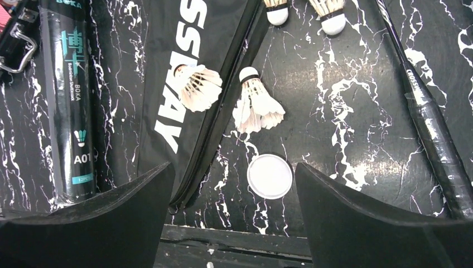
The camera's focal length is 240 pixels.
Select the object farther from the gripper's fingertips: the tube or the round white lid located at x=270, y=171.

the tube

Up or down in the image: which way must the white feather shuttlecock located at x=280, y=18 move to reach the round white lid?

down

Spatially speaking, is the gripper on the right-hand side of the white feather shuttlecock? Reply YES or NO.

NO

